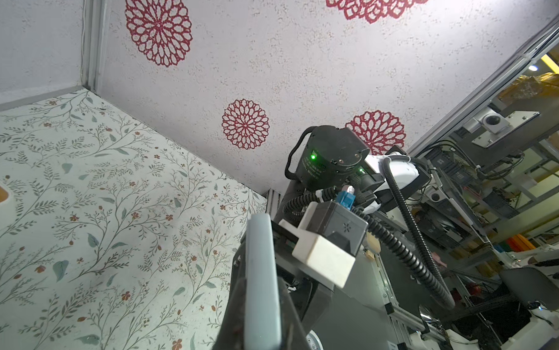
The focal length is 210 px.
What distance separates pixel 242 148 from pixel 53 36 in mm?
596

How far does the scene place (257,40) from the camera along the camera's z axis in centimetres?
57.9

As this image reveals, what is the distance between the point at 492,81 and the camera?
0.582 metres

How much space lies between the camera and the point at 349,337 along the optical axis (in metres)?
0.594

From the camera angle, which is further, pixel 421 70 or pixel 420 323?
pixel 420 323

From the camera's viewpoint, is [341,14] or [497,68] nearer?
[341,14]

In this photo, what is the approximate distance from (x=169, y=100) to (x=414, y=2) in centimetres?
74.1

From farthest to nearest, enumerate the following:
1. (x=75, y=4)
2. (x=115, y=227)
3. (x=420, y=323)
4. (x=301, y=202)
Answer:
(x=420, y=323) > (x=75, y=4) > (x=115, y=227) > (x=301, y=202)

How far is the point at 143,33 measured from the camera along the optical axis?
1.921 feet

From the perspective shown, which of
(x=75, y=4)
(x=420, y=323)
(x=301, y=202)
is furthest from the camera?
(x=420, y=323)

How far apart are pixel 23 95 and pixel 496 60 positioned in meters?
1.234

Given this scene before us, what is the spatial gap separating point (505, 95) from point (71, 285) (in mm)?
1041

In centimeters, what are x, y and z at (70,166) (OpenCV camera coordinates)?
(-48.5, -1.8, 43.4)

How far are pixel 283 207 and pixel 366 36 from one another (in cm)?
53.2

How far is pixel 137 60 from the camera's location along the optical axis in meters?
0.624

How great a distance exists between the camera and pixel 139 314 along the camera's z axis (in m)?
0.349

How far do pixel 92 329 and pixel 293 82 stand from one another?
678 mm

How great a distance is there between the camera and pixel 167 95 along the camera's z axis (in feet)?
2.219

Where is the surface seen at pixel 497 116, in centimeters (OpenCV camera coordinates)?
(56.3, -14.2, 59.7)

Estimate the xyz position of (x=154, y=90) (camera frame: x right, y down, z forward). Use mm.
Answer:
(-435, -272, 671)

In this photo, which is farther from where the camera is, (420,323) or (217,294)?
(420,323)

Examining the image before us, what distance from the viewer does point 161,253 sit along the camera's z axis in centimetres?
43.6

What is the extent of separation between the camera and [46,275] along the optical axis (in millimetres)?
306
